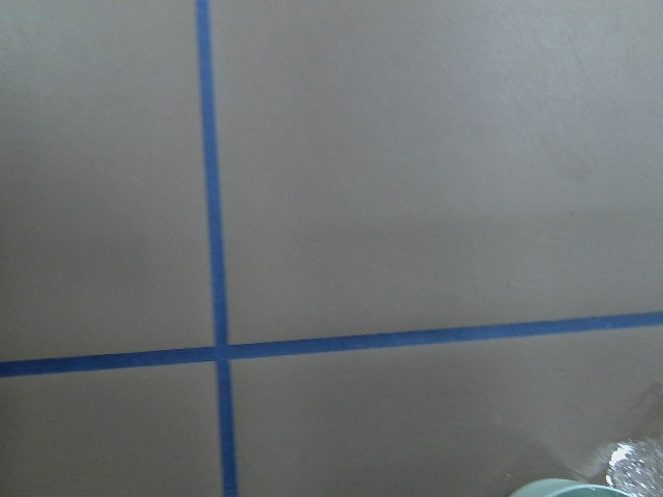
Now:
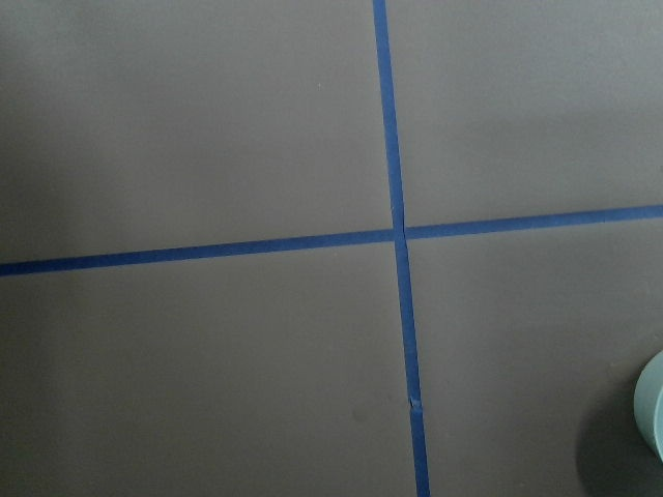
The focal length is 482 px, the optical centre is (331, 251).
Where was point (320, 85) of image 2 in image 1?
[137, 181]
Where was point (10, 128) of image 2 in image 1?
out of view
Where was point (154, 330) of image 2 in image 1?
out of view
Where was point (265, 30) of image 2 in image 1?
[78, 117]
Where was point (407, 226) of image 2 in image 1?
[230, 343]
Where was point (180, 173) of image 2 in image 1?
out of view
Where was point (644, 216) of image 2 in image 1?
[492, 336]
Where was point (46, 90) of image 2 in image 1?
out of view
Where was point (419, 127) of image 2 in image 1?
[247, 232]
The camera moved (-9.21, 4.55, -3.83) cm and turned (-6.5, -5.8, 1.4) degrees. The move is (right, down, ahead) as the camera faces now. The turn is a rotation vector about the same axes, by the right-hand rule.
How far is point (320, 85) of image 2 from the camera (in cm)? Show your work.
Same point in image 1: (137, 181)
Lens distortion: small
With the camera's turn undone = (137, 181) rotated by (6.5, 5.8, -1.4) degrees = (186, 132)
Shift in x = 186 - 320 = -134 px
Pixels from centre = 186 - 331 = -145 px
Depth = (focal length * move right - pixels from centre * move ahead) / shift = (482 * (-9.21) - (-145) * (-3.83)) / (-134) = (-4439.22 - 555.35) / (-134) = -4994.57 / (-134) = 37.3 cm
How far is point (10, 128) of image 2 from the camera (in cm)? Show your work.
Same point in image 1: out of view, so can't triangulate
Depth by eye ~ 38.0 cm
